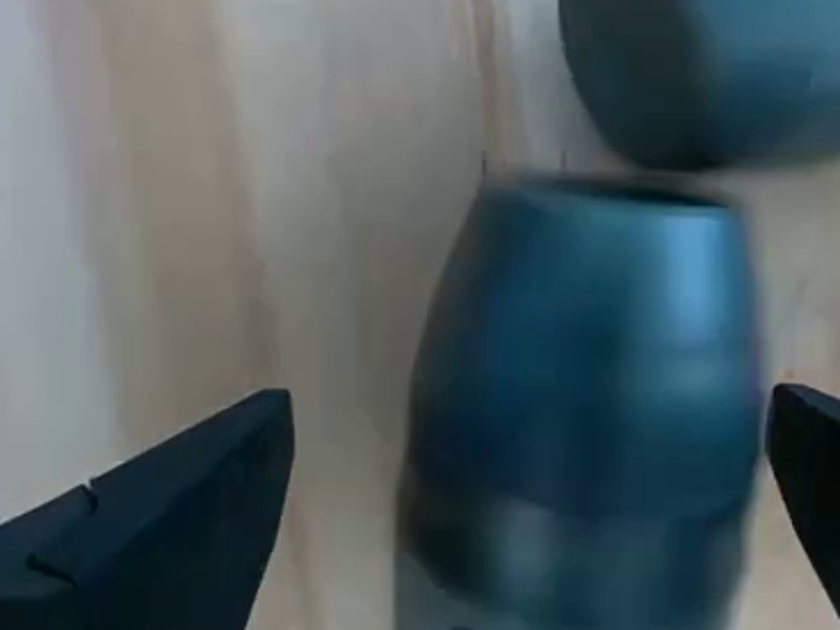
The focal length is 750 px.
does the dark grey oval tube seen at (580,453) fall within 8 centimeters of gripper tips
yep

